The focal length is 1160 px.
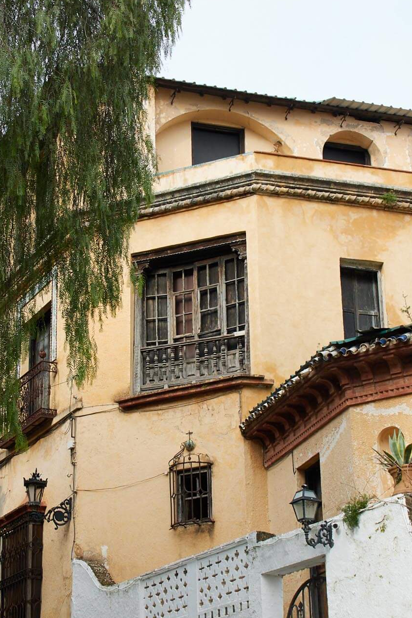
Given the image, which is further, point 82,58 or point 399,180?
point 399,180

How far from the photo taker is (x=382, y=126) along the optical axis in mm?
20133

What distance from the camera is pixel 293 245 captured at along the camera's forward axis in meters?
16.8

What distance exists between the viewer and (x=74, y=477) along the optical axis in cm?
1642

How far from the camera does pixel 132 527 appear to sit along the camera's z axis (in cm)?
1603

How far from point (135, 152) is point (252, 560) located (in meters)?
4.39

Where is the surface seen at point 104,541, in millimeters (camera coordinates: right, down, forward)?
(-1415, 3249, 16072)

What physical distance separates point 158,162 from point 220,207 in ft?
23.3

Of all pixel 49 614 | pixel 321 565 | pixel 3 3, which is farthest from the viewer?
pixel 49 614

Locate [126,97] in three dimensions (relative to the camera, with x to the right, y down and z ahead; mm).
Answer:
(-648, -1707, 9413)

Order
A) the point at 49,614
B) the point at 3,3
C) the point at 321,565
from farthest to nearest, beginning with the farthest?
the point at 49,614 > the point at 321,565 > the point at 3,3

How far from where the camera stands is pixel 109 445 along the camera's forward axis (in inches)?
648

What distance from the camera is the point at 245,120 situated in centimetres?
1933

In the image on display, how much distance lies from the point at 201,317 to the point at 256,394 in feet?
5.16

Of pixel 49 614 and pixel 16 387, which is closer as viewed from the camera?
pixel 16 387

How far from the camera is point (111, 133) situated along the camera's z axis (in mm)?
9572

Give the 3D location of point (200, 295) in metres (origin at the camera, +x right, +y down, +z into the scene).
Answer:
(-0.08, -0.20, 16.94)

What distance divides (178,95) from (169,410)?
5481 millimetres

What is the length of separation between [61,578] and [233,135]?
787cm

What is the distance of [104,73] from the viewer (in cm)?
928

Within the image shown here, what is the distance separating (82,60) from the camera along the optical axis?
29.9ft

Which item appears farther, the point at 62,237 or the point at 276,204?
the point at 276,204

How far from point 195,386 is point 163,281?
193cm
